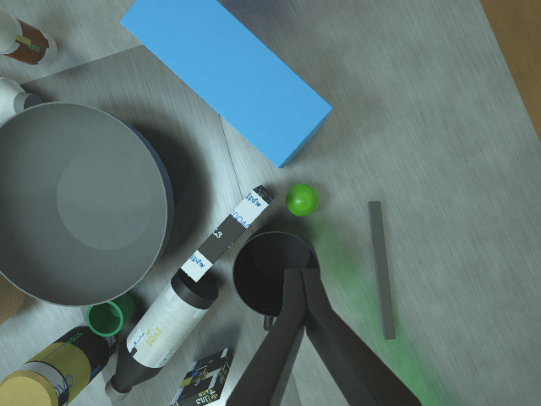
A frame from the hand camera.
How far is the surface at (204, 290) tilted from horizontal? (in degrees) Approximately 90°
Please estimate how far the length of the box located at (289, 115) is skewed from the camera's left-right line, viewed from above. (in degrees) Approximately 42°
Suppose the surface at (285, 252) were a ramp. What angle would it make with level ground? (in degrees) Approximately 0°
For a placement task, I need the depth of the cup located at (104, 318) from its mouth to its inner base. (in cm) Approximately 4 centimeters
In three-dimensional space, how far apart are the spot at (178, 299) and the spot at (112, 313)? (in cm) Approximately 13 centimeters
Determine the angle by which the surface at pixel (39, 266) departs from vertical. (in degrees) Approximately 27°
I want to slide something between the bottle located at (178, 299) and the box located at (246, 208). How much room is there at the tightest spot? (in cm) Approximately 2 centimeters
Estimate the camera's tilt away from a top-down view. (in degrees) Approximately 8°
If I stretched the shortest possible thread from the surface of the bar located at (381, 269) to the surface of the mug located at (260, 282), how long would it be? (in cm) Approximately 7 centimeters
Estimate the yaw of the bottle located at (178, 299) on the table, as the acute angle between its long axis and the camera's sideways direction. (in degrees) Approximately 53°
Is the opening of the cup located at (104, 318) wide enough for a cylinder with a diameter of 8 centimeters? No
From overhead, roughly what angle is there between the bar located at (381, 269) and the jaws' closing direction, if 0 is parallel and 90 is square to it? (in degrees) Approximately 81°
